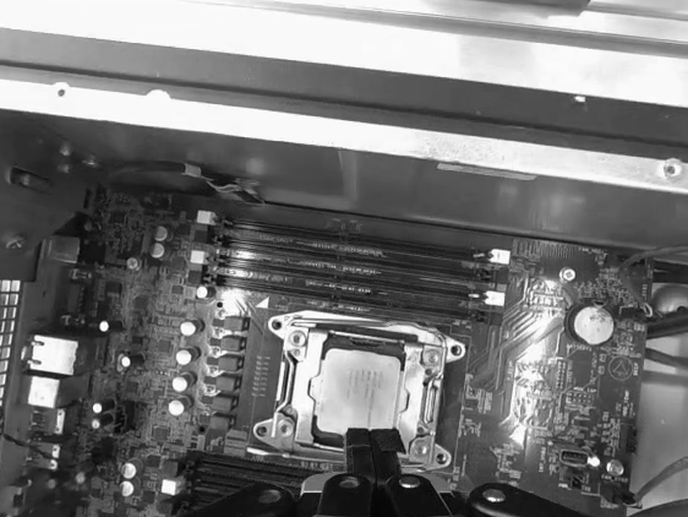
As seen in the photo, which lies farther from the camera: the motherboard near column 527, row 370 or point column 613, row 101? Looks like the motherboard near column 527, row 370.
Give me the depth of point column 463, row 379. It's about 25.3 cm away.
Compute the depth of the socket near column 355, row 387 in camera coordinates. 24.6 cm.
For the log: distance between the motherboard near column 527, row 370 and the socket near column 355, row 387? Roughly 9.0 cm.
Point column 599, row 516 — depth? 24.7 cm or so.
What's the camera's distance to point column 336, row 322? The depth is 25.4 cm.
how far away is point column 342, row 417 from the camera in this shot 24.6 cm.
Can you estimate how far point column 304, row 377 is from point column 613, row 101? roughly 19.0 cm
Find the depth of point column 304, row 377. 25.0 cm, roughly.
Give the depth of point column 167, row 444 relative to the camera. Point column 167, row 444 sits about 25.7 cm away.
